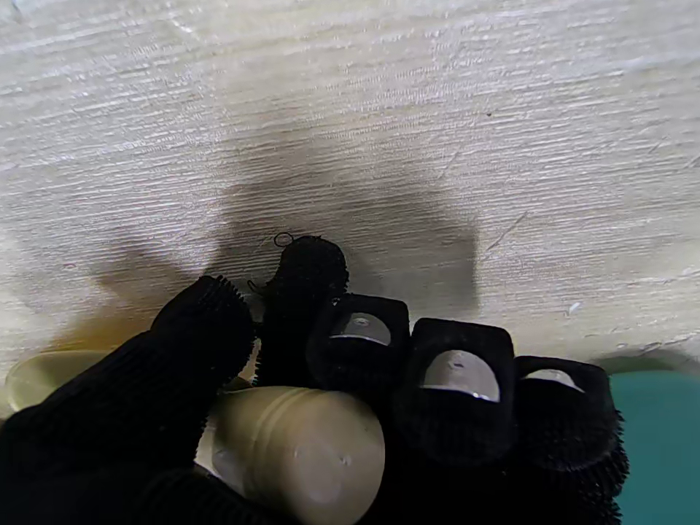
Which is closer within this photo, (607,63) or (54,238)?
(607,63)

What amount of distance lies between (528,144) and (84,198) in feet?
0.33

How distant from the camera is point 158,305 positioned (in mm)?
123

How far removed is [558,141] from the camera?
0.09 m

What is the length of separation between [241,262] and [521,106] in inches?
3.02

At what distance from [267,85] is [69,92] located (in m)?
0.04

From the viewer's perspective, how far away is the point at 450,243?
0.11 metres

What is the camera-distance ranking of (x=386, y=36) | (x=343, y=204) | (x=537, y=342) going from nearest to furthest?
(x=386, y=36) → (x=343, y=204) → (x=537, y=342)

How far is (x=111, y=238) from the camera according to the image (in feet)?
0.34

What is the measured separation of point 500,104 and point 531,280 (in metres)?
0.06

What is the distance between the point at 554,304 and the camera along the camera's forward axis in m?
0.13

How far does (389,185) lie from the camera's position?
0.09 metres

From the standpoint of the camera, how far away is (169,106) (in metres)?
0.08

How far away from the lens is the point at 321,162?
0.290 ft

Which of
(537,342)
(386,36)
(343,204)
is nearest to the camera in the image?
(386,36)

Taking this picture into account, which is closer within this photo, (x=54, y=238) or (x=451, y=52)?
(x=451, y=52)

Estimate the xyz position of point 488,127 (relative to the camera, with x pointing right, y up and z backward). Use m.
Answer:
(0.028, 0.028, -0.083)

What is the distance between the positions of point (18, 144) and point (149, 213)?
0.092 ft

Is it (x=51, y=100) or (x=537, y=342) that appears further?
(x=537, y=342)

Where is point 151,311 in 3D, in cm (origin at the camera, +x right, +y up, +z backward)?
(-6.3, -1.6, -12.4)

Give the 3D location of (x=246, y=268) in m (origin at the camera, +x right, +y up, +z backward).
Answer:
(-0.029, -0.002, -0.112)

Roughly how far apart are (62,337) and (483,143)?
5.68 inches

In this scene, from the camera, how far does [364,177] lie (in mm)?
91
